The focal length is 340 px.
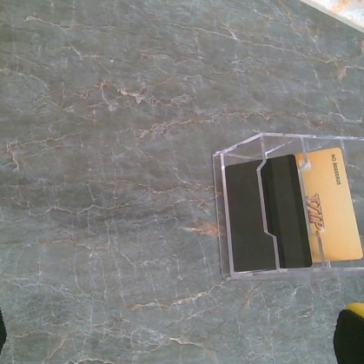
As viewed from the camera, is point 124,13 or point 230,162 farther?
point 124,13

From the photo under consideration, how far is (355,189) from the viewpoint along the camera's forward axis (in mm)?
341

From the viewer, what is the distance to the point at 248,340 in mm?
248

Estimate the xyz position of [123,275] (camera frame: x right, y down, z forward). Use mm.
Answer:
(-40, 65, 232)

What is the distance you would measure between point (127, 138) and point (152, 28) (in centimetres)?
12.0

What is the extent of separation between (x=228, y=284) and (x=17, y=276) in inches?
5.82

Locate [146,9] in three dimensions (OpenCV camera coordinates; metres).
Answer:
(-0.034, -0.163, 0.325)

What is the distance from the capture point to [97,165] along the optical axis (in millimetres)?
253

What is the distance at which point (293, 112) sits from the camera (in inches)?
13.66

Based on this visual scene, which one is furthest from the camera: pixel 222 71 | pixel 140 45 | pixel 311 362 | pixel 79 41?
pixel 222 71

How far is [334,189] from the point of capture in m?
0.260

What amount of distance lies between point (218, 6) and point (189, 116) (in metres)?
0.145

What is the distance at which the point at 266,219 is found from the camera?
244 mm

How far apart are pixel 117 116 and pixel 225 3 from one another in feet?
0.634

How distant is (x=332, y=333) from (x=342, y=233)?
8.9 centimetres

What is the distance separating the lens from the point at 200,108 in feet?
1.005

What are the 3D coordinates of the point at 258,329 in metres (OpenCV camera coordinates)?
(0.057, 0.110, 0.254)

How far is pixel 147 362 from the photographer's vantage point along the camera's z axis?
0.218m

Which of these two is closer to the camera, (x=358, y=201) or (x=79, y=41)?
(x=79, y=41)

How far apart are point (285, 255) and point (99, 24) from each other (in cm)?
24.5

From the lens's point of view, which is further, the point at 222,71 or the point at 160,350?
the point at 222,71

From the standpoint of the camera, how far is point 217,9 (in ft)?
1.181

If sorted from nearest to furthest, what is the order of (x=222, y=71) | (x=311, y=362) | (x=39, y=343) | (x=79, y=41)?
1. (x=39, y=343)
2. (x=311, y=362)
3. (x=79, y=41)
4. (x=222, y=71)
